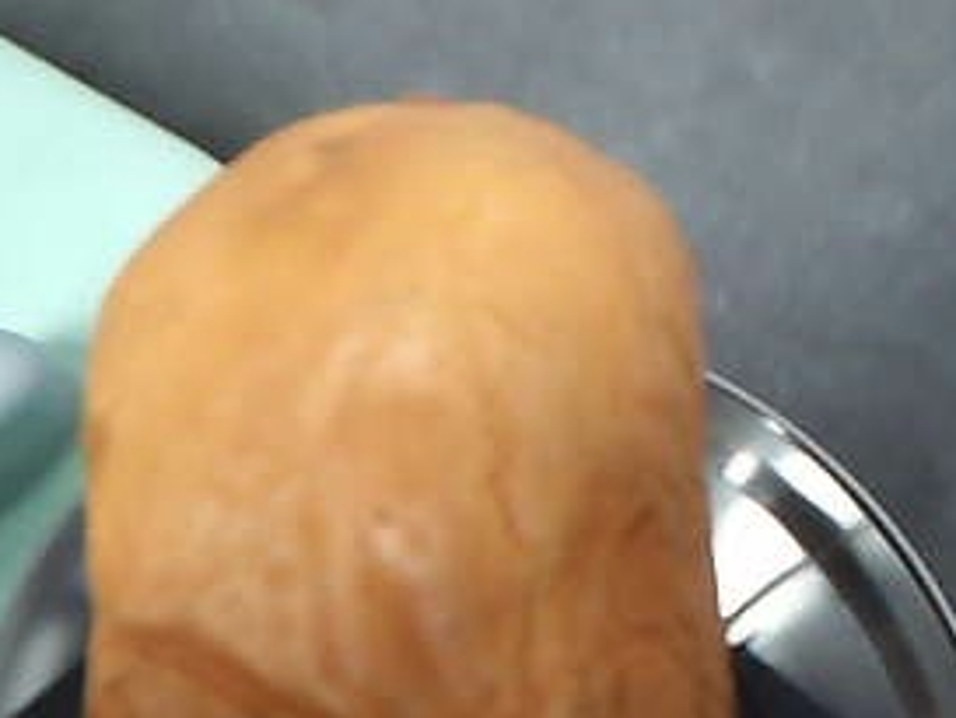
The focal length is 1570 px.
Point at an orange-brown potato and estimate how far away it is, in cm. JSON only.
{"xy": [407, 684], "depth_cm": 9.0}
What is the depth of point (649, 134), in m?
0.443
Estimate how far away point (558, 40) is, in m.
0.456
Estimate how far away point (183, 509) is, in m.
0.099
